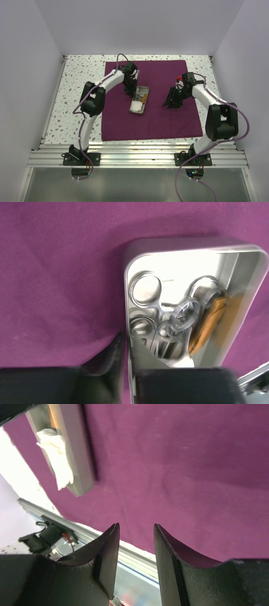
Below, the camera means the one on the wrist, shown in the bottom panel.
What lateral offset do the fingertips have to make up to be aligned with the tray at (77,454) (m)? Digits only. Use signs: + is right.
-0.078

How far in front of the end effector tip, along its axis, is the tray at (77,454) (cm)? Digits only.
11.1

